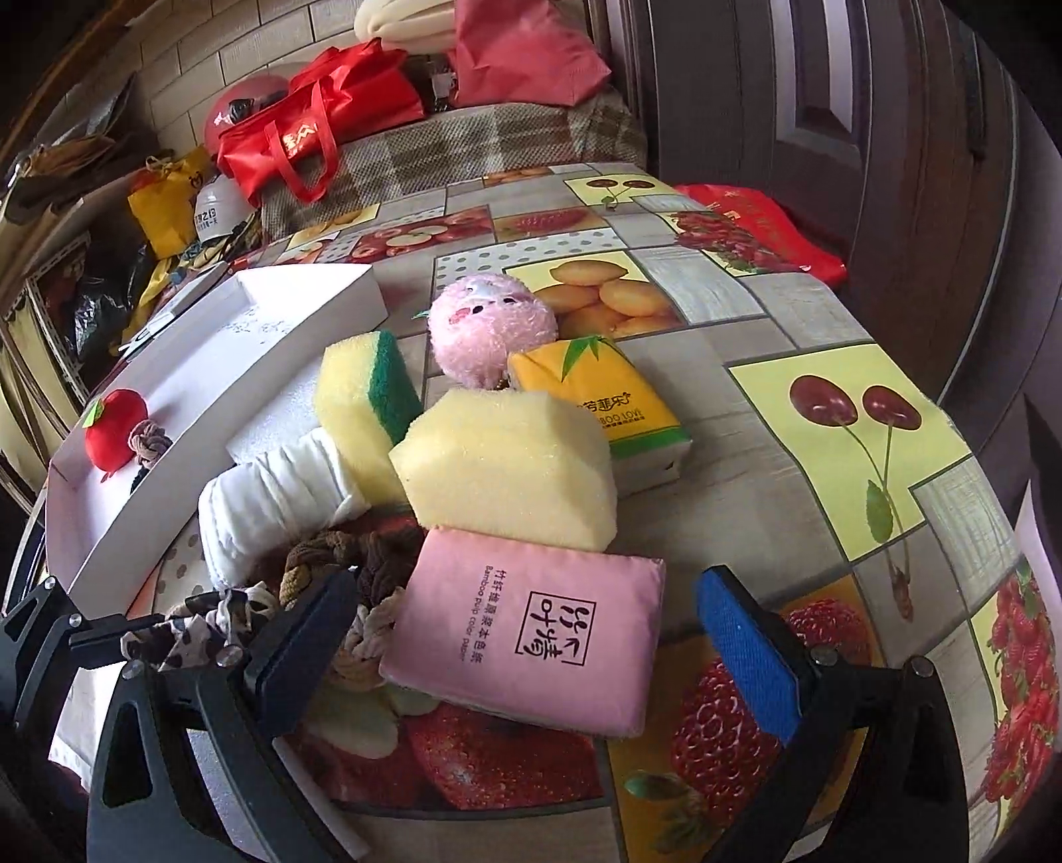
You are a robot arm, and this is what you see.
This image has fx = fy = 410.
Okay, and how long is the yellow sponge block? Answer in centimeters. Reply in plain English. Answer: Approximately 6.0 centimetres.
In this image, which is closer: the flat pink tissue pack or the white shallow tray? Reply in plain English. Answer: The flat pink tissue pack, I think.
The yellow sponge block is how far from the camera? Answer in centimeters. Reply in plain English. Answer: About 9.8 centimetres from the camera.
distance the yellow sponge block near (512, 465) and the flat pink tissue pack near (531, 631)
Answer in centimeters. Reply in plain English. Answer: 4.2 centimetres
